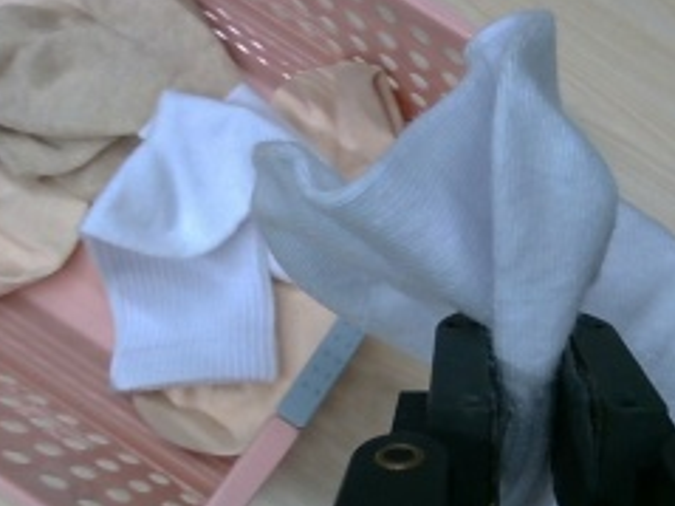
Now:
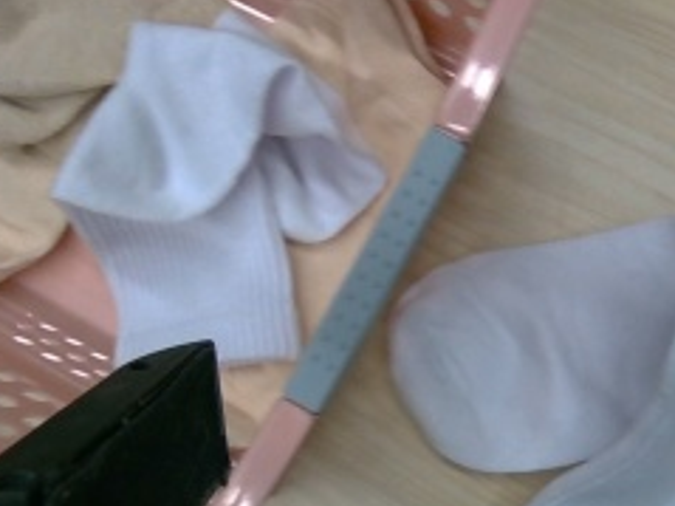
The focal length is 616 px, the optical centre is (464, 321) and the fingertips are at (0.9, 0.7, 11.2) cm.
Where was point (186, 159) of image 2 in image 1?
[196, 207]
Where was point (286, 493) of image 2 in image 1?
[253, 499]
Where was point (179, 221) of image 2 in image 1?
[184, 258]
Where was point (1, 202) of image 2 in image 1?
[15, 223]
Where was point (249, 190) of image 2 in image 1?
[246, 236]
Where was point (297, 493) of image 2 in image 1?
[264, 499]
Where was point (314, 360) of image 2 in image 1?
[304, 386]
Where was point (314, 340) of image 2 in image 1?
[306, 370]
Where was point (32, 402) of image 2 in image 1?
[35, 405]
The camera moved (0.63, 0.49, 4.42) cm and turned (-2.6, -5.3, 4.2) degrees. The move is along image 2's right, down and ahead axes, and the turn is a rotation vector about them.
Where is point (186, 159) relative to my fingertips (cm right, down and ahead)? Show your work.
Match in image 1: (196, 207)
Lens distortion: small
Without the rotation = (196, 207) rotated by (2.6, 5.3, -4.2) degrees = (251, 200)
Shift in x = 251 - 186 = 65 px
Pixels from centre = 251 - 464 = -213 px
Depth = (focal length * move right - pixels from centre * move ahead) / shift = (616 * 0.63 - (-213) * 4.42) / 65 = (388.08 - (-941.46)) / 65 = 1329.54 / 65 = 20.5 cm
Right of the camera = (x - centre x) * depth / focal length = (186 - 464) * 20.5 / 616 = -9.3 cm
Down from the camera = (y - centre y) * depth / focal length = (159 - 321) * 20.5 / 616 = -5.4 cm
From the fingertips = (right, down, depth) - fingertips = (-9.3, -5.4, 20.5) - (0.9, 0.7, 11.2) = (-10.2, -6.1, 9.3) cm
Between the fingers? no
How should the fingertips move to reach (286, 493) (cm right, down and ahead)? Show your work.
Match in image 1: (253, 499)
Lens distortion: small
Without the rotation = (253, 499) rotated by (2.6, 5.3, -4.2) degrees = (329, 477)
Shift in x = 329 - 286 = 43 px
Pixels from centre = 329 - 464 = -135 px
Depth = (focal length * move right - pixels from centre * move ahead) / shift = (616 * 0.63 - (-135) * 4.42) / 43 = (388.08 - (-596.7)) / 43 = 984.78 / 43 = 22.9 cm
Right of the camera = (x - centre x) * depth / focal length = (286 - 464) * 22.9 / 616 = -6.6 cm
Down from the camera = (y - centre y) * depth / focal length = (493 - 321) * 22.9 / 616 = 6.4 cm
From the fingertips = (right, down, depth) - fingertips = (-6.6, 6.4, 22.9) - (0.9, 0.7, 11.2) = (-7.5, 5.7, 11.7) cm
Between the fingers? no
